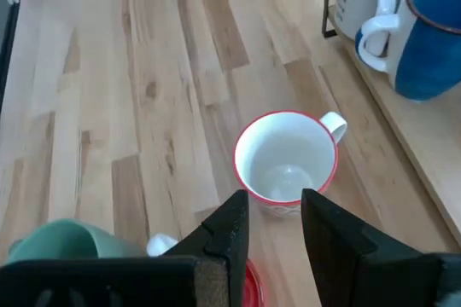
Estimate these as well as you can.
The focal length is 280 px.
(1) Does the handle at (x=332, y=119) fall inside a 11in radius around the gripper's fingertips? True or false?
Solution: True
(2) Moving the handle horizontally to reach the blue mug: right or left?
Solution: Right
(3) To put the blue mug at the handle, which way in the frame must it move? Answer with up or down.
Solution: Down
